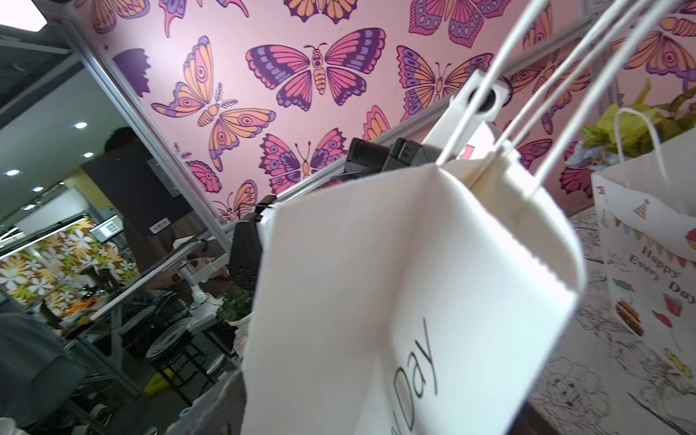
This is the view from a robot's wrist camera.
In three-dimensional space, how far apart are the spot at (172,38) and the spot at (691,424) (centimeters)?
Roughly 107.3 centimeters in a straight line.
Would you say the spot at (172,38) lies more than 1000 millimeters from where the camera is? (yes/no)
no
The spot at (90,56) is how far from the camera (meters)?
The camera is 0.647 meters from the spot at (90,56).
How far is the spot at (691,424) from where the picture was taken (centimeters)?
The camera is 33.2 centimeters from the spot at (691,424).
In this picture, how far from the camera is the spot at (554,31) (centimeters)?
About 64.8 centimeters.
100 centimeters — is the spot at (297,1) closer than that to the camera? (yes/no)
yes
